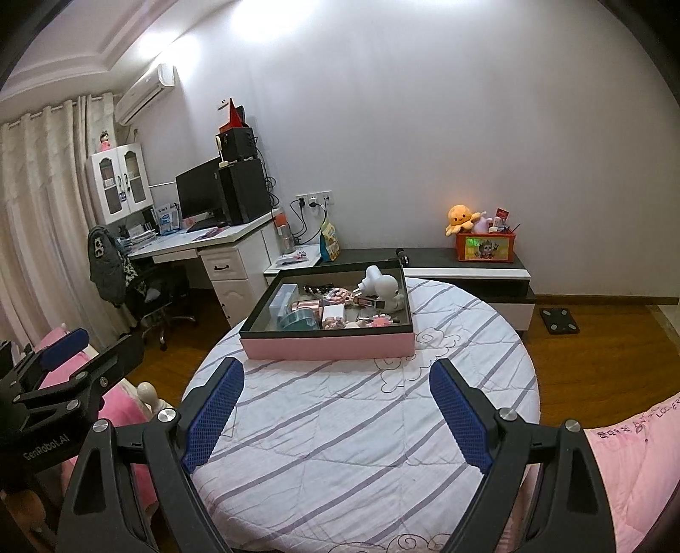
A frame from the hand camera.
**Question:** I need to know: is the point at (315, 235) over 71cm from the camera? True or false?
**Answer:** true

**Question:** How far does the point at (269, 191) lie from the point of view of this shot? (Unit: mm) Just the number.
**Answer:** 1612

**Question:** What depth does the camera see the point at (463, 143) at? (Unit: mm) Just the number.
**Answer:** 1122

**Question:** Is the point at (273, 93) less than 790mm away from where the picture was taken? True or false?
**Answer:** false

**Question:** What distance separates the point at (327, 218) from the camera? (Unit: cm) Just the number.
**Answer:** 157.2

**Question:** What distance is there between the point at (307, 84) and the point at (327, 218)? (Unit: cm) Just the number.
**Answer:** 86.3

